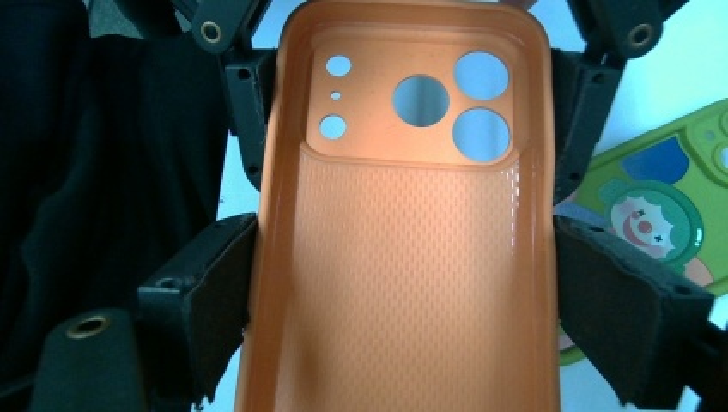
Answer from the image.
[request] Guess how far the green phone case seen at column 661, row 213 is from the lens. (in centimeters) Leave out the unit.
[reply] 16.3
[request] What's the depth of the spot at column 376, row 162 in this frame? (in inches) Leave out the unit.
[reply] 3.7
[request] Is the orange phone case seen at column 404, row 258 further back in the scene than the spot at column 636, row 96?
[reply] No
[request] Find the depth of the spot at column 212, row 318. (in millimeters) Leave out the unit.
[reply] 64
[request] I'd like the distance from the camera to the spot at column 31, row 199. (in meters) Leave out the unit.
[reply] 0.214
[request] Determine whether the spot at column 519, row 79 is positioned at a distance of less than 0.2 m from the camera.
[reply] Yes
